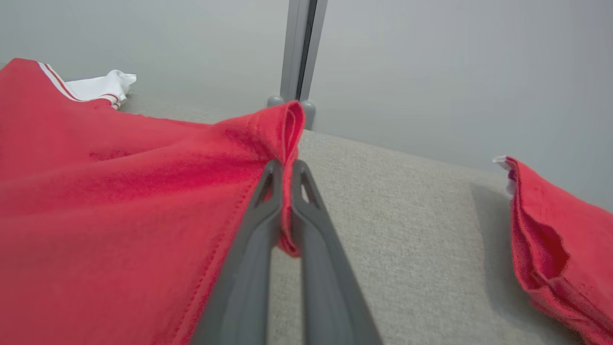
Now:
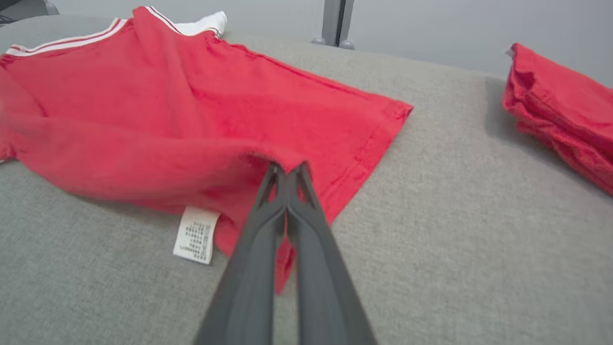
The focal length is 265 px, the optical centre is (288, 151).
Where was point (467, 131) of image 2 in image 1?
[466, 304]
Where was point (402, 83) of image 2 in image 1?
[373, 205]
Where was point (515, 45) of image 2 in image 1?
[513, 162]
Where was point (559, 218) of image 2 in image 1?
out of view
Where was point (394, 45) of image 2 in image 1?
[358, 111]
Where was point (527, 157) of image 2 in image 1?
out of view
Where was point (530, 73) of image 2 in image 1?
[548, 227]
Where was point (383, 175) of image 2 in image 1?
out of view
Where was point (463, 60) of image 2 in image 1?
[430, 132]
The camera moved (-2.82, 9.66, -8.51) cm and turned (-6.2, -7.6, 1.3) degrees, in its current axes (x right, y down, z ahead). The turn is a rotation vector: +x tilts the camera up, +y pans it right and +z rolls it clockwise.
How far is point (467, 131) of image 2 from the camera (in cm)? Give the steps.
Same point in image 1: (466, 304)
Lens distortion: too large to triangulate
Estimated depth ≈ 24.2 cm
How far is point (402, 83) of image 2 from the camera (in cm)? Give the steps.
Same point in image 1: (373, 205)
Lens distortion: small
Without the rotation = (373, 205) rotated by (6.2, 7.6, -1.3) degrees = (413, 175)
Shift in y = 175 - 83 = 92 px
Pixels from centre = 175 - 151 = 24 px
Depth = (focal length × move down - pixels from centre × move ahead) / shift = (265 × 9.66 - 24 × (-8.51)) / 92 = (2559.9 - (-204.24)) / 92 = 2764.14 / 92 = 30.0 cm
